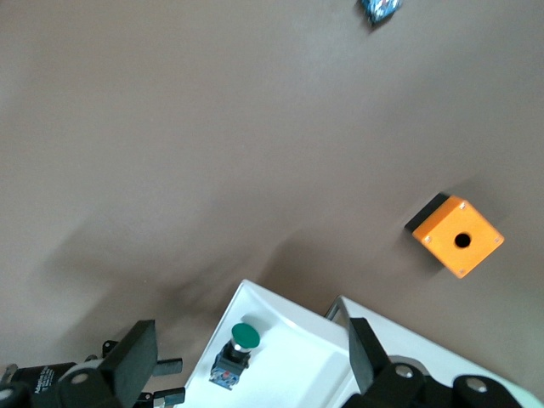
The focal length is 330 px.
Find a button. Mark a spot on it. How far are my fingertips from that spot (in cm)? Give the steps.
Where the fingertips would meet: pixel (252, 325), depth ≈ 16.4 cm
Button: pixel (240, 342), depth ≈ 39.1 cm
Forward = object depth − fingertip depth = 39.1 − 16.4 = 22.7 cm
Right of the fingertips ≈ -3.0 cm
Down from the fingertips ≈ 10.4 cm
Distance = √(forward² + right² + down²) = √(22.7² + (-3.0)² + 10.4²) = 25.1 cm
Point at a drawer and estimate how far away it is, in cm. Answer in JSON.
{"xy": [297, 374], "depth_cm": 43.2}
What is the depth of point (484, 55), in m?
0.418
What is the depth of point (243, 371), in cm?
40.1
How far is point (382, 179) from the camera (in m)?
0.458
